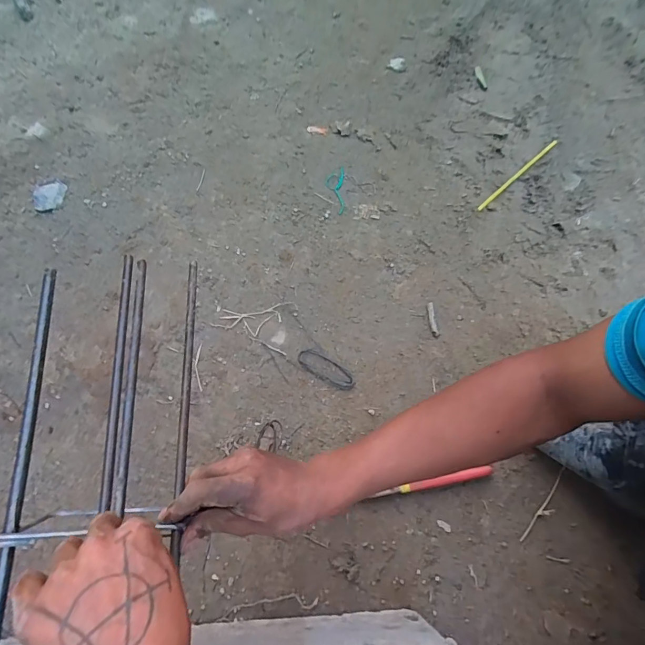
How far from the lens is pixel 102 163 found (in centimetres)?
70.5

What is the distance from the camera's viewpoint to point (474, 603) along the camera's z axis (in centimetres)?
47.6

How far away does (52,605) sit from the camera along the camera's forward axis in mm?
213

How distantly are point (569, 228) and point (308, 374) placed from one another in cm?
51.5

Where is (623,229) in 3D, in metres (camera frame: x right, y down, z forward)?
(0.510, -0.158, 0.676)

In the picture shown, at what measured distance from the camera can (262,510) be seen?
1.022 feet

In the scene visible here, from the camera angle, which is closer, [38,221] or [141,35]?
[38,221]

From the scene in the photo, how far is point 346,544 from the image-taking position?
0.498m

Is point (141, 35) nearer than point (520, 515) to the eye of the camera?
No

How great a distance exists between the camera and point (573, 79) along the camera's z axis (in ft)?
2.706

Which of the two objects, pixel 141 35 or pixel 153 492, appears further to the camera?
pixel 141 35

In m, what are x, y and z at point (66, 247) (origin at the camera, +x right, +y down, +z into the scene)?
(-0.404, -0.119, 0.628)

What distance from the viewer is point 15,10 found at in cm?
88.9

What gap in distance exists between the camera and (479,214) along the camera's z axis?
0.678m

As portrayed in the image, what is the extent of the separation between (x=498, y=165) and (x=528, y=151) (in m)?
0.071

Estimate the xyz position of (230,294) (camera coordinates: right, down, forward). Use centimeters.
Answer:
(-14.0, -4.3, 60.4)

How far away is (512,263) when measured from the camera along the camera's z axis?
2.143ft

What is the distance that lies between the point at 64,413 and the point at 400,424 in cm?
44.9

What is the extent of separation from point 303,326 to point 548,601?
457 mm

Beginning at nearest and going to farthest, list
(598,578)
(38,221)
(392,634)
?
(392,634) < (598,578) < (38,221)

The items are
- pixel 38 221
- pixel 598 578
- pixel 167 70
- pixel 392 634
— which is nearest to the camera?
pixel 392 634

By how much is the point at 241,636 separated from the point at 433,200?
0.663 meters

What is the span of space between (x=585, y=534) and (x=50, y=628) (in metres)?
0.562
